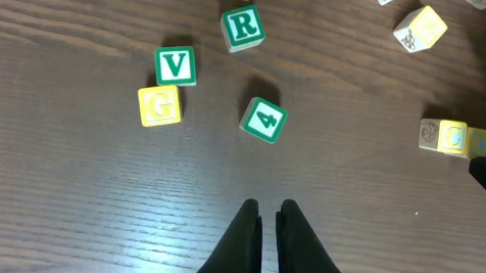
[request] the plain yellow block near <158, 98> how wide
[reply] 3.0 cm.
